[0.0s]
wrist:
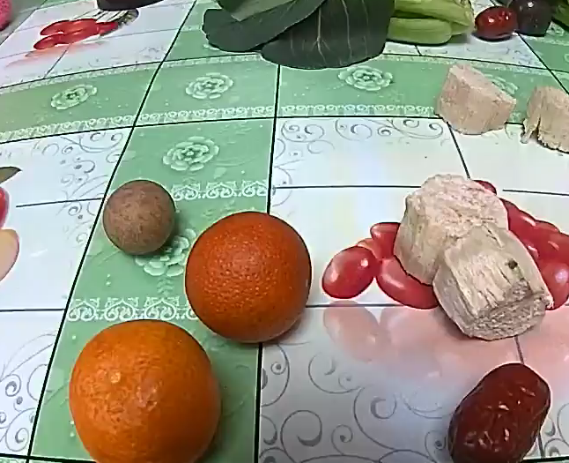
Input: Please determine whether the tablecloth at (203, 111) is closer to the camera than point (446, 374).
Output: No.
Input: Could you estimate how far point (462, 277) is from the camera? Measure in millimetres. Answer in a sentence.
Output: The z-distance from the camera to point (462, 277) is 123 millimeters.
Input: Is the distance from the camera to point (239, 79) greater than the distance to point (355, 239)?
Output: Yes.
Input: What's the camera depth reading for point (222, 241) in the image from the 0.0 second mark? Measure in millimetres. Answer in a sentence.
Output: The camera sees point (222, 241) in the image from the 0.0 second mark at a depth of 124 millimeters.
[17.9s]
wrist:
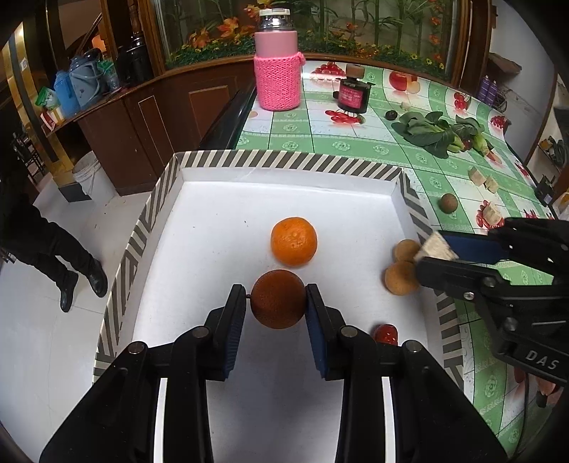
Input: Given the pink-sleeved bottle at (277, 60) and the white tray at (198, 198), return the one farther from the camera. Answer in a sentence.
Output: Comparing the pink-sleeved bottle at (277, 60) with the white tray at (198, 198), the object at greater depth is the pink-sleeved bottle.
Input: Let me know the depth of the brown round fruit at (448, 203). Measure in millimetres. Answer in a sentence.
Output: In this image, the depth of the brown round fruit at (448, 203) is roughly 185 millimeters.
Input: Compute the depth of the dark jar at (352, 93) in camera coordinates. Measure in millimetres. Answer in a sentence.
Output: Along the camera's viewing axis, the dark jar at (352, 93) is 307 millimeters out.
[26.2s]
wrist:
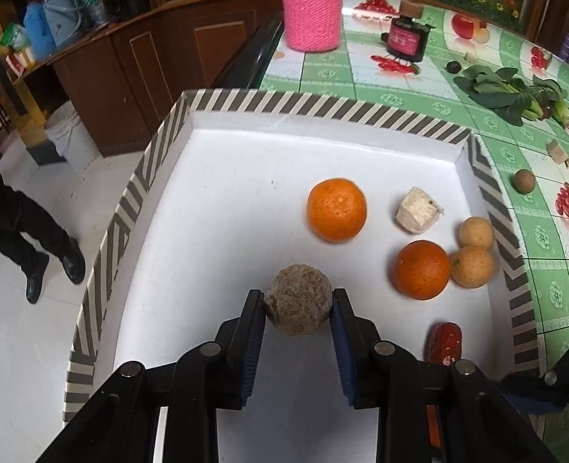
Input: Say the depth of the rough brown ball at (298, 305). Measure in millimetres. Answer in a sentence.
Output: The rough brown ball at (298, 305) appears at a camera distance of 108 millimeters.
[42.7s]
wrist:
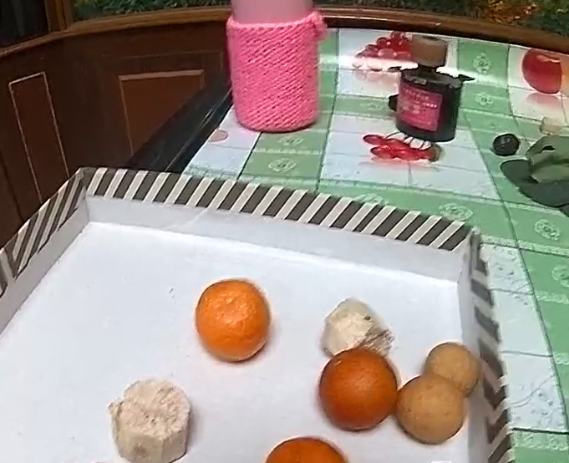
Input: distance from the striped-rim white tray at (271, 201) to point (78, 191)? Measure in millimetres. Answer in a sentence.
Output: The real-world distance between the striped-rim white tray at (271, 201) and point (78, 191) is approximately 112 millimeters.
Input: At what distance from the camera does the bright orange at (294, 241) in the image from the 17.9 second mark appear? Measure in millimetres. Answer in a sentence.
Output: The range from the camera to the bright orange at (294, 241) in the image from the 17.9 second mark is 141 millimeters.
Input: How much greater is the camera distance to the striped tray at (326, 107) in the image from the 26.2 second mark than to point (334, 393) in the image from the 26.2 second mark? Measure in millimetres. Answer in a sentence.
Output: With point (334, 393) in the image from the 26.2 second mark set to zero depth, the striped tray at (326, 107) in the image from the 26.2 second mark sits at 57 millimeters.
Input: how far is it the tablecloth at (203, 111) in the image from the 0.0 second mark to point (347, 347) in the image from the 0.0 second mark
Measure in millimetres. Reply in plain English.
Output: Straight-line distance, the tablecloth at (203, 111) in the image from the 0.0 second mark to point (347, 347) in the image from the 0.0 second mark: 128 millimeters.
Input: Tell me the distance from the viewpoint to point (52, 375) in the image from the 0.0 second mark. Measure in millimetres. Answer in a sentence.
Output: Measured from the camera, point (52, 375) in the image from the 0.0 second mark is 132 millimeters away.
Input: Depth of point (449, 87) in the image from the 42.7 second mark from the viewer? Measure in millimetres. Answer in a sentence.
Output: The depth of point (449, 87) in the image from the 42.7 second mark is 421 millimeters.
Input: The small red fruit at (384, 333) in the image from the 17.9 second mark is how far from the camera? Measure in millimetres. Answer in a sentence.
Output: The small red fruit at (384, 333) in the image from the 17.9 second mark sits 118 millimeters from the camera.
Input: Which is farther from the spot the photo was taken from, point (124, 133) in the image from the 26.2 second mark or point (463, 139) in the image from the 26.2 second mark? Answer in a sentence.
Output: Comparing how far point (124, 133) in the image from the 26.2 second mark and point (463, 139) in the image from the 26.2 second mark are from the camera, the farther is point (124, 133) in the image from the 26.2 second mark.
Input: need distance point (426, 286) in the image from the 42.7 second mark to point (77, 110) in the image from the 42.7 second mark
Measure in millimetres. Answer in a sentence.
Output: The estimated distance from point (77, 110) in the image from the 42.7 second mark to point (426, 286) in the image from the 42.7 second mark is 1292 millimeters.
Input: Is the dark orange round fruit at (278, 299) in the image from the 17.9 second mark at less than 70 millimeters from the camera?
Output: No.
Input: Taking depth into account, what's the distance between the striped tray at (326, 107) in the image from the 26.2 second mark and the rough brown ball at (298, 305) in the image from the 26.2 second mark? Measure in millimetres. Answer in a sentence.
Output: The segment joining the striped tray at (326, 107) in the image from the 26.2 second mark and the rough brown ball at (298, 305) in the image from the 26.2 second mark has a length of 132 millimeters.
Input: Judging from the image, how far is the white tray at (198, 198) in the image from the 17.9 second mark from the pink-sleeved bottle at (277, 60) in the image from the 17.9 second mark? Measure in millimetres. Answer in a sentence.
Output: The real-world distance between the white tray at (198, 198) in the image from the 17.9 second mark and the pink-sleeved bottle at (277, 60) in the image from the 17.9 second mark is approximately 249 millimeters.
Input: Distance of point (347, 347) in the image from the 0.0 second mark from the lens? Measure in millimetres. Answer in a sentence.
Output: Point (347, 347) in the image from the 0.0 second mark appears at a camera distance of 134 millimeters.
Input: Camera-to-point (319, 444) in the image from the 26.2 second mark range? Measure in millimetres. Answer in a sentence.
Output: The depth at point (319, 444) in the image from the 26.2 second mark is 100 millimeters.
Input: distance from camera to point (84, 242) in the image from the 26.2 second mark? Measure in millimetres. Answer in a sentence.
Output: The distance from the camera to point (84, 242) in the image from the 26.2 second mark is 1056 millimeters.
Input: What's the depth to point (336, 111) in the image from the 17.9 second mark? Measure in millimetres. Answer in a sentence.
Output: Along the camera's viewing axis, point (336, 111) in the image from the 17.9 second mark is 338 millimeters out.
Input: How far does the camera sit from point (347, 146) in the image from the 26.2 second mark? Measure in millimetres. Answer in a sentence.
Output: The photo places point (347, 146) in the image from the 26.2 second mark at a depth of 191 millimeters.
